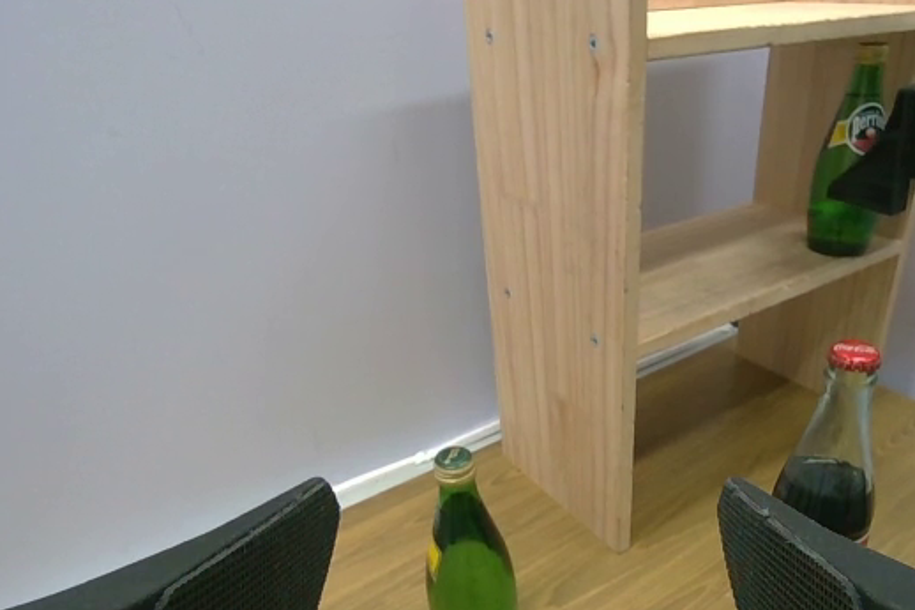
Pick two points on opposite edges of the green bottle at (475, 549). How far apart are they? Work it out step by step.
True size: about 5.5 cm
Opposite edges: (429, 556), (504, 545)
Size in the image = sqrt((504 - 429)^2 + (556 - 545)^2) = 76 px
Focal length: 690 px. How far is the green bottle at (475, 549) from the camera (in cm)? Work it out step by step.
Distance = focal length * true size / size in the image = 690 * 5.5 / 76 = 49.9 cm
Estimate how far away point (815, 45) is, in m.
0.720
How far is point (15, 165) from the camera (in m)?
0.476
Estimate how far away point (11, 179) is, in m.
0.479
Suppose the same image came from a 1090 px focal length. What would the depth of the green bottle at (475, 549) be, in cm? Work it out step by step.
Distance = focal length * true size / size in the image = 1090 * 5.5 / 76 = 78.9 cm
